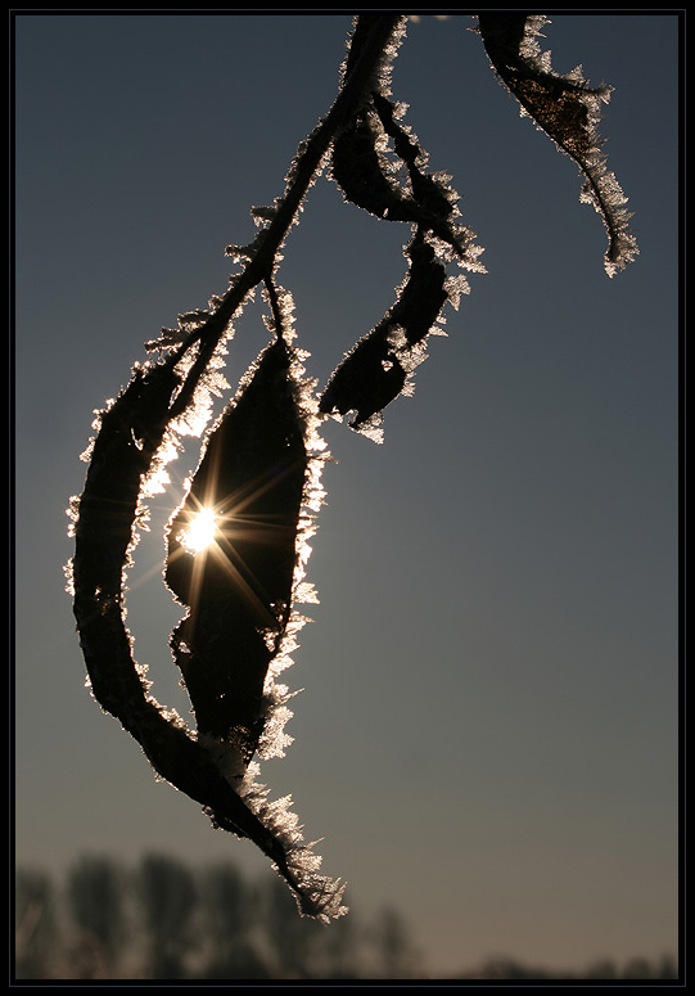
What's the camera's distance to the leaf silhouette at <239, 554>? Measure in meters. Round it. Leave out the unit.
0.16
how long the leaf silhouette at <239, 554> is? Measure in meters. Round it. Leave out the unit.
0.05
0.03 metres: is the leaf silhouette at <239, 554> wider than that?
No
